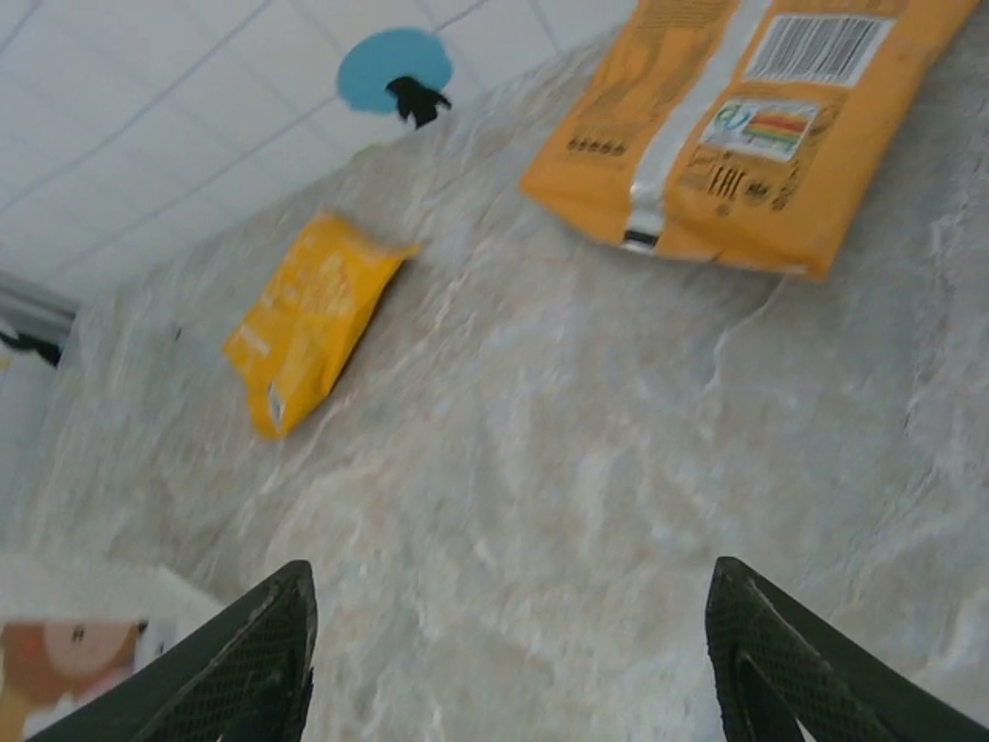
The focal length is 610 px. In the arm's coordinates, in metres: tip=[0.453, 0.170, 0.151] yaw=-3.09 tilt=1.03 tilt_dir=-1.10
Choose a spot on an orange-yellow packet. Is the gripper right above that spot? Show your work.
Orange-yellow packet: pixel (289, 348)
Spot straight below the gripper: (753, 629)
Error right in the image ~ -0.235 m
Error up in the image ~ 0.161 m
Image right, in the arm's axes = (cos(yaw), sin(yaw)) = (cos(-3.09), sin(-3.09)) = (-0.999, -0.052)
Image up, in the arm's axes = (-sin(yaw), cos(yaw)) = (0.052, -0.999)
Move = error right * image right + error up * image up = -0.235 * (-0.999, -0.052) + 0.161 * (0.052, -0.999) = (0.243, -0.149) m
Target = tip + move = (0.453, 0.170) + (0.243, -0.149) = (0.696, 0.021) m
Distance to move = sqrt(0.243**2 + (-0.149)**2) = 0.285 m
Lined up (within 0.02 m)? 0.285 >= 0.02, so no
